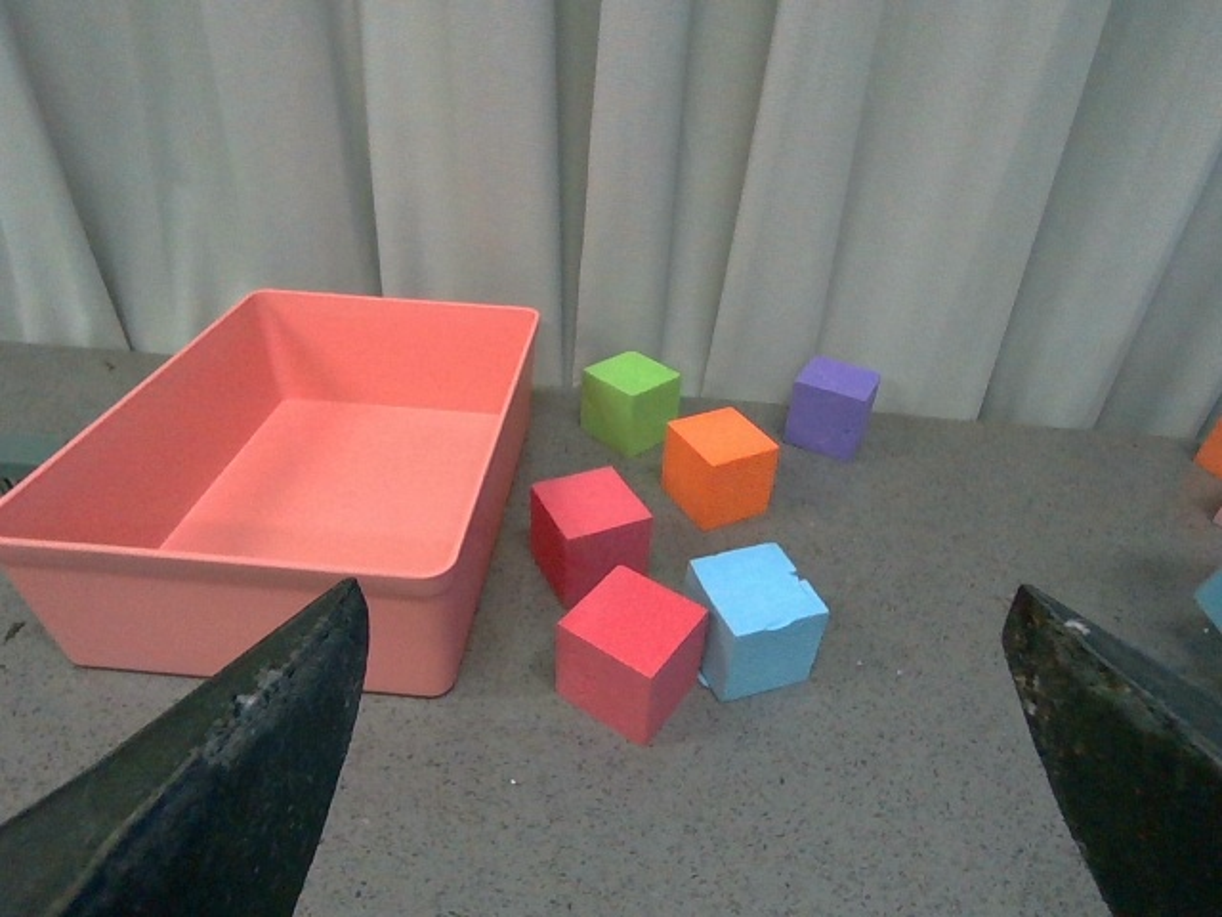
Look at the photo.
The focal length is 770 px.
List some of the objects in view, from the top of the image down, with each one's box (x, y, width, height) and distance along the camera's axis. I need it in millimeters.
- gray curtain: [0, 0, 1222, 437]; 605 mm
- pink plastic bin: [0, 290, 538, 405]; 623 mm
- green cube: [580, 352, 100, 105]; 610 mm
- purple cube: [785, 357, 95, 103]; 631 mm
- orange cube: [663, 407, 116, 124]; 530 mm
- orange cube: [1195, 420, 27, 58]; 679 mm
- red cube: [531, 466, 122, 142]; 466 mm
- light blue cube: [685, 543, 144, 158]; 405 mm
- red cube: [556, 567, 152, 178]; 383 mm
- light blue cube: [1195, 569, 27, 61]; 475 mm

